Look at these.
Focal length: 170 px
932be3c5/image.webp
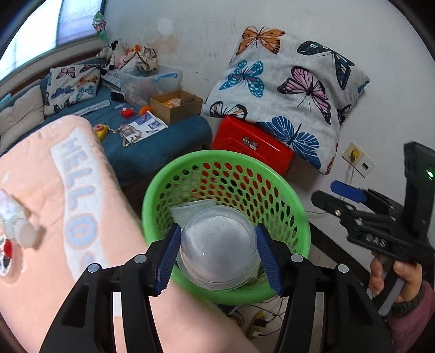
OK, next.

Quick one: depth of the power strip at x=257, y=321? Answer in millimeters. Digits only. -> 604
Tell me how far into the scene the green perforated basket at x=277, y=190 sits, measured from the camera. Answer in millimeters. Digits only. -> 325
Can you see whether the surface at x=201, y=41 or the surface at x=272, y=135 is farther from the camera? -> surface at x=201, y=41
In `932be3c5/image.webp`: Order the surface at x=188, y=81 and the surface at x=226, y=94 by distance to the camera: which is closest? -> surface at x=226, y=94
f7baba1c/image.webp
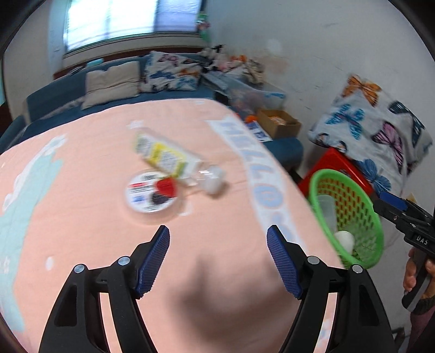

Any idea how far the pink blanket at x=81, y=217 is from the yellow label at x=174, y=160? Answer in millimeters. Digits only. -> 174
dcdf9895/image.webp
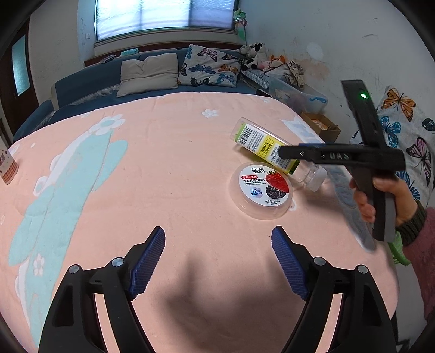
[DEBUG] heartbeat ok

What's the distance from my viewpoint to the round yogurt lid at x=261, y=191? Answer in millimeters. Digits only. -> 215
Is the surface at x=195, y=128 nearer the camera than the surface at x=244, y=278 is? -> No
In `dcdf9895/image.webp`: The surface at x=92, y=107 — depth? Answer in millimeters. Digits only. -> 1105
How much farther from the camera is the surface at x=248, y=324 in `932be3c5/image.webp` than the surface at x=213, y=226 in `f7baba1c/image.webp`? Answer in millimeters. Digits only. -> 385
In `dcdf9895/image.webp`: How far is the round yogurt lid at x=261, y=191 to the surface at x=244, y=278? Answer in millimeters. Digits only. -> 112
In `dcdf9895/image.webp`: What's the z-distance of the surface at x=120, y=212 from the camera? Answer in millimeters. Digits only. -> 196
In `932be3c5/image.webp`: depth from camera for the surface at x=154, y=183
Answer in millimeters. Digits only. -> 240
